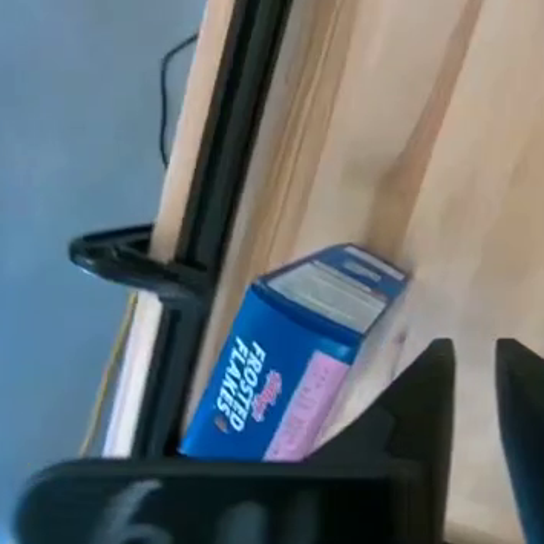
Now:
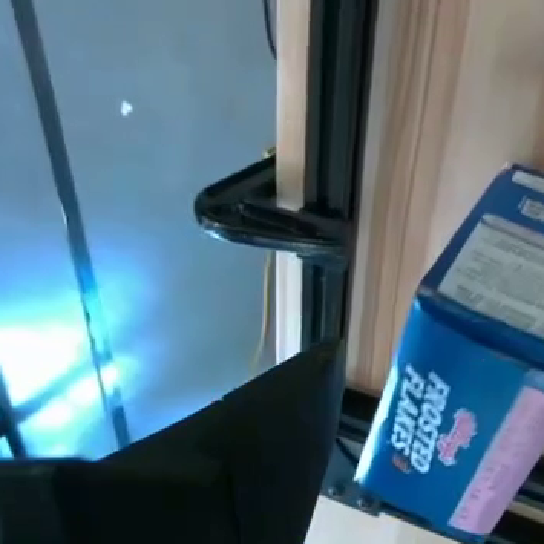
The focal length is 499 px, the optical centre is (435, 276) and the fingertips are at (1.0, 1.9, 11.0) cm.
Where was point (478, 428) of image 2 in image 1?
[282, 387]
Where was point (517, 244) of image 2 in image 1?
[332, 278]
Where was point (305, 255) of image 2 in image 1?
[167, 296]
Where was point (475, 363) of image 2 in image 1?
[285, 333]
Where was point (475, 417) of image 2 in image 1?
[281, 377]
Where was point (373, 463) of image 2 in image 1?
[198, 427]
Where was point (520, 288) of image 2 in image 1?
[326, 297]
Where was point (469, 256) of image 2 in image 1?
[295, 275]
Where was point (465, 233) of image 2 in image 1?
[296, 265]
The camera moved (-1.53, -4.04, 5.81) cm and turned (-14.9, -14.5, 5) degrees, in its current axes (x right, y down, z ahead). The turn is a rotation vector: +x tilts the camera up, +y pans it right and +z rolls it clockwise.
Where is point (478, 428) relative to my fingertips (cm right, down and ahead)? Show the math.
Same point in image 1: (282, 387)
Lens distortion: small
With the camera's turn undone = (282, 387) rotated by (14.9, 14.5, -5) degrees = (419, 260)
Shift in y = 260 - 428 = -168 px
Pixels from centre = 260 - 276 = -16 px
Depth = (focal length * move down - pixels from centre * move ahead) / shift = (499 * (-4.04) - (-16) * 5.81) / (-168) = (-2015.96 - (-92.96)) / (-168) = -1923 / (-168) = 11.4 cm
Right of the camera = (x - centre x) * depth / focal length = (478 - 435) * 11.4 / 499 = 1.0 cm
Down from the camera = (y - centre y) * depth / focal length = (428 - 276) * 11.4 / 499 = 3.5 cm
From the fingertips = (right, down, depth) - fingertips = (1.0, 3.5, 11.4) - (1.0, 1.9, 11.0) = (0.0, 1.6, 0.4) cm
Between the fingers? maybe
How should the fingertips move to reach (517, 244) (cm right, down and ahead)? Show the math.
Same point in image 1: (332, 278)
Lens distortion: small
With the camera's turn undone = (332, 278) rotated by (14.9, 14.5, -5) degrees = (454, 150)
Shift in y = 150 - 244 = -94 px
Pixels from centre = 150 - 276 = -126 px
Depth = (focal length * move down - pixels from centre * move ahead) / shift = (499 * (-4.04) - (-126) * 5.81) / (-94) = (-2015.96 - (-732.06)) / (-94) = -1283.9 / (-94) = 13.7 cm
Right of the camera = (x - centre x) * depth / focal length = (517 - 435) * 13.7 / 499 = 2.3 cm
Down from the camera = (y - centre y) * depth / focal length = (244 - 276) * 13.7 / 499 = -0.9 cm
From the fingertips = (right, down, depth) - fingertips = (2.3, -0.9, 13.7) - (1.0, 1.9, 11.0) = (1.3, -2.8, 2.7) cm
Between the fingers? no
